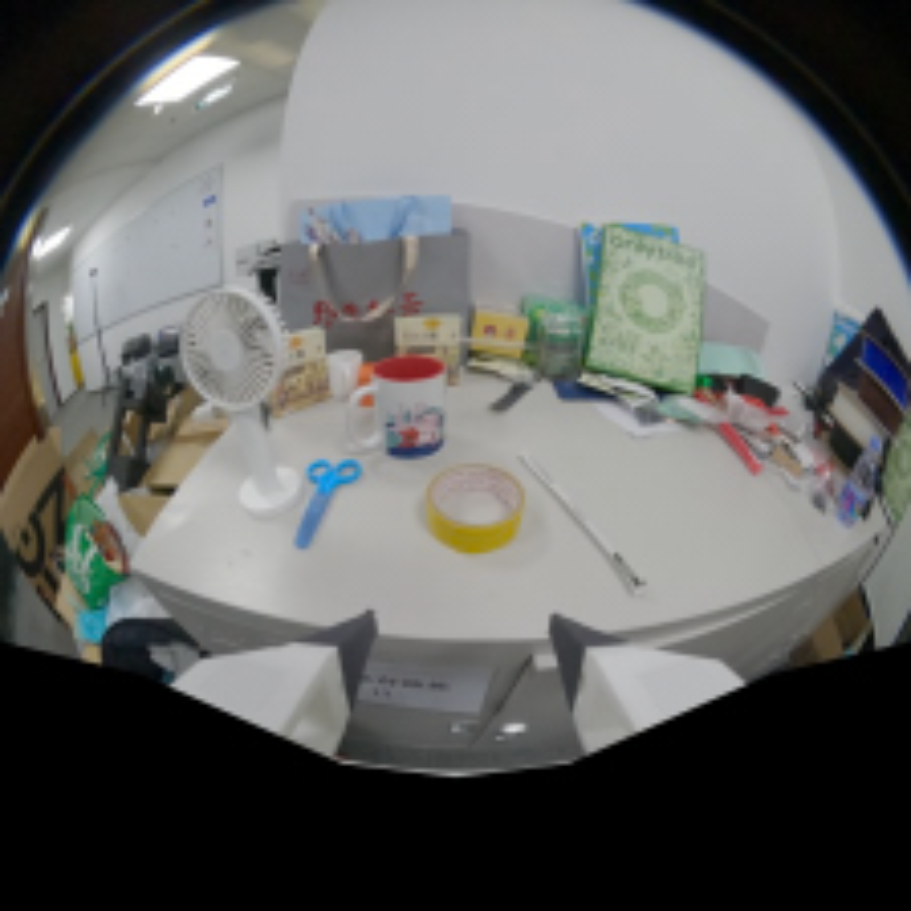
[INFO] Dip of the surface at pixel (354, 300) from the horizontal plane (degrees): 85 deg
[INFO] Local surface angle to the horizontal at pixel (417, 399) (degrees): 88 deg
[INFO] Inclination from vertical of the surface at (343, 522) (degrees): 90 deg
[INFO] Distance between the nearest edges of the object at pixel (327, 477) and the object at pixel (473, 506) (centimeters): 8.8 cm
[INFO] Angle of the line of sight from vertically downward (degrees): 55 deg
